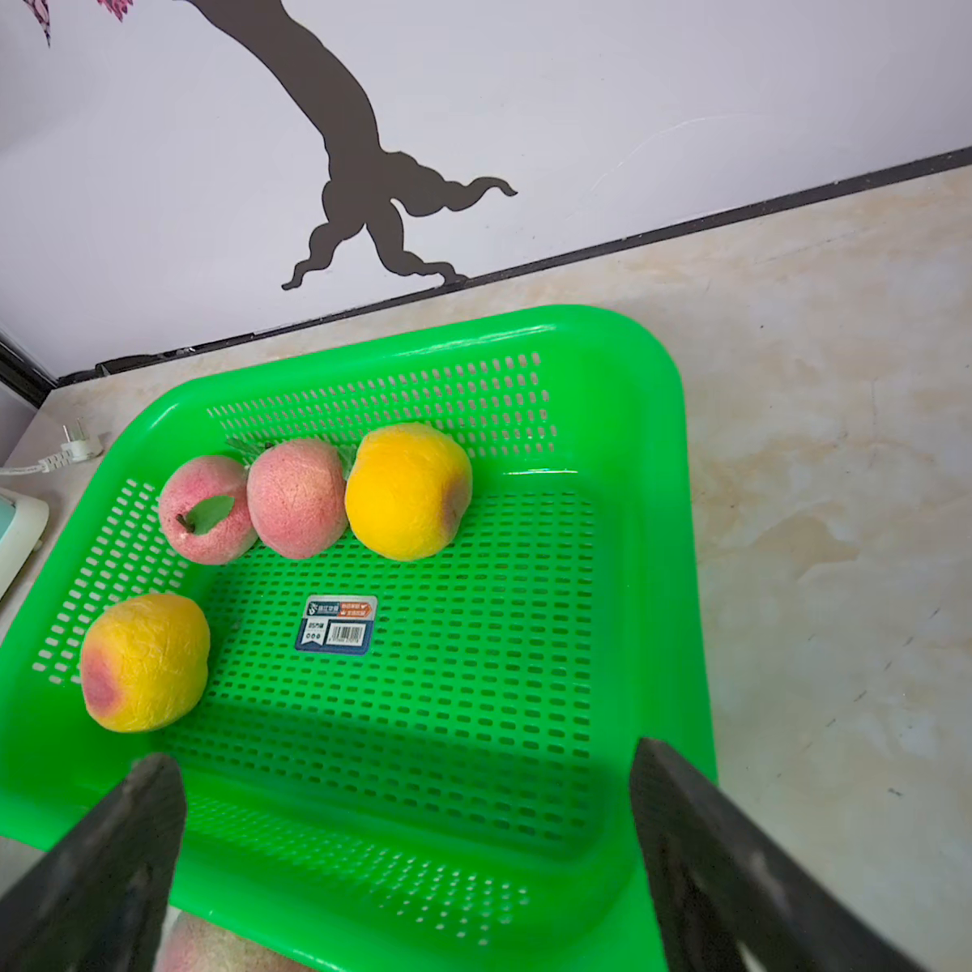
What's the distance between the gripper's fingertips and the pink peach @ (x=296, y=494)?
25.4 centimetres.
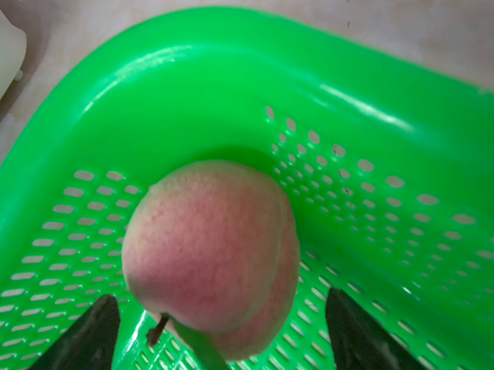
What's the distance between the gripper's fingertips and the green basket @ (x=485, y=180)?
8.3 centimetres.
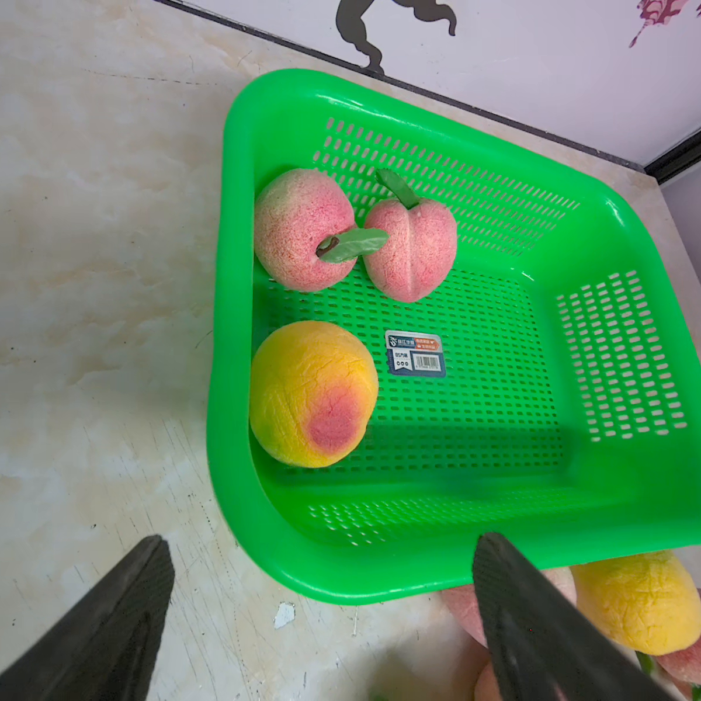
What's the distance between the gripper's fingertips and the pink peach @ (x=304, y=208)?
18.0 centimetres.
